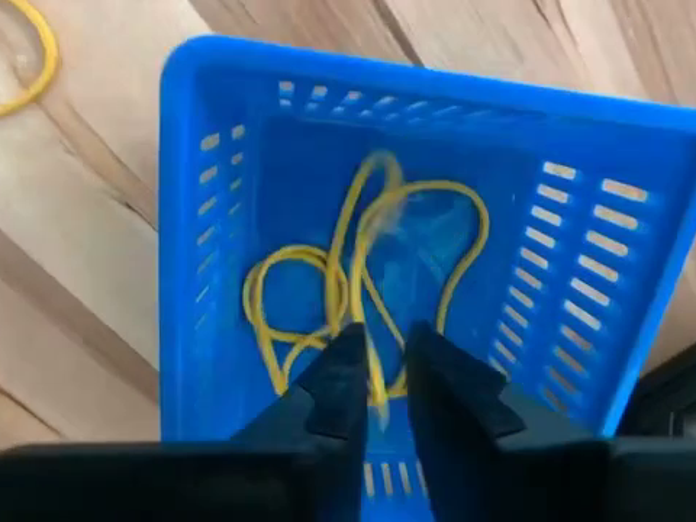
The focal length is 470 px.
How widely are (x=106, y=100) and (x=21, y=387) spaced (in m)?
0.107

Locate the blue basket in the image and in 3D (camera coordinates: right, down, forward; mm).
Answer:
[222,218], at (-32, -11, 119)

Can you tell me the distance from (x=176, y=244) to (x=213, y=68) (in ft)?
0.109

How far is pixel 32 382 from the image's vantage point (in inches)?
6.49

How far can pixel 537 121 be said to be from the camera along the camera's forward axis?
0.101 m

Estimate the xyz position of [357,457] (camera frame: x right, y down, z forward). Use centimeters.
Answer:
(0.1, 2.8, 6.8)

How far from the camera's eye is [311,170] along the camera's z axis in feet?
0.472

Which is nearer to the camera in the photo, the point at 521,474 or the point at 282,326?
the point at 521,474

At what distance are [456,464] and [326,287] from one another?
92 mm

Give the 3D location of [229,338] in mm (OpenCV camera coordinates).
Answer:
(-36, 24, 145)

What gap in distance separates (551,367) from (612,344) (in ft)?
0.080

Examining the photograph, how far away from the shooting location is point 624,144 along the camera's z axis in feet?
0.365

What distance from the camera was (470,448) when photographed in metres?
0.064

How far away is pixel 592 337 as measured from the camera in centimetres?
12.7

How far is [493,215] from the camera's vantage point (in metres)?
0.156

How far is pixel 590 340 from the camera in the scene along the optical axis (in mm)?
127

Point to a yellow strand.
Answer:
(376,380)

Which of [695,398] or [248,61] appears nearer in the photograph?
[248,61]
